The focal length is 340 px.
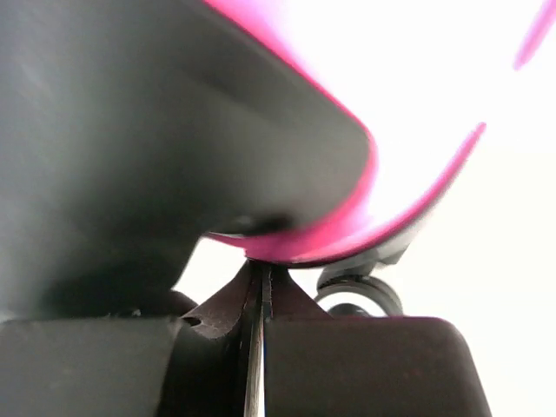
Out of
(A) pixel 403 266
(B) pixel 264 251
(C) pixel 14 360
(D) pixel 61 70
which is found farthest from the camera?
(A) pixel 403 266

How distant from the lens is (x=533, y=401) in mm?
175

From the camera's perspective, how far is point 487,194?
0.645ft

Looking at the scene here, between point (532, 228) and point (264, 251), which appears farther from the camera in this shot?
point (532, 228)

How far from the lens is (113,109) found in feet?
0.233

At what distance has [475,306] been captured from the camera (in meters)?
0.193

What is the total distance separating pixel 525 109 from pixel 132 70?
21.1 cm

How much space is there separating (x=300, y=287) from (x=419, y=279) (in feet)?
0.460

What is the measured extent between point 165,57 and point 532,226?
20.0 cm

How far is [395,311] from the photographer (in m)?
0.209

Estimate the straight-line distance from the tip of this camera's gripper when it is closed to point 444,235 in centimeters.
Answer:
11.9

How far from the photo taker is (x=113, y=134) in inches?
2.90

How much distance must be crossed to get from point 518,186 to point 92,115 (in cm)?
20.9

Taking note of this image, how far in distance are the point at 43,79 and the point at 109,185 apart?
25mm

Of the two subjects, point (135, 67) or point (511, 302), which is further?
point (511, 302)

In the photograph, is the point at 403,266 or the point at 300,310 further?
the point at 403,266

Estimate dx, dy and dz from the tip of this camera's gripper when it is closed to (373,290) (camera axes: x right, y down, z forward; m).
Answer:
(0.066, 0.032, 0.073)

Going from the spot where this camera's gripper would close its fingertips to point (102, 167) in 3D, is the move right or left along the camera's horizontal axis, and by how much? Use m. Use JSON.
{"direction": "left", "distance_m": 0.035}

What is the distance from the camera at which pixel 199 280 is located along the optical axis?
0.309 m

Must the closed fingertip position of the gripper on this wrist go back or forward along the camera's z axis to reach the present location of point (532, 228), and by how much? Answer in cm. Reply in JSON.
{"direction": "forward", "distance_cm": 3.4}

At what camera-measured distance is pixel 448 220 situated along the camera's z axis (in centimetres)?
20.6

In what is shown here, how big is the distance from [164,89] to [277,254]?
5.9 centimetres

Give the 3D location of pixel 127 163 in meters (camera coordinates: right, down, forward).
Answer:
(-0.035, -0.011, 0.078)

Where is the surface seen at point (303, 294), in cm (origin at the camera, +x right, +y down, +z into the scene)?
(0.7, 2.3, 9.4)

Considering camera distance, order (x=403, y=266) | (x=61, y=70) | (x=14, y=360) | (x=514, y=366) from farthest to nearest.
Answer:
(x=403, y=266) > (x=514, y=366) > (x=61, y=70) > (x=14, y=360)

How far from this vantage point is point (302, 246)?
10.6 centimetres

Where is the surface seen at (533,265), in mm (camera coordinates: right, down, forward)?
(135, 29, 181)
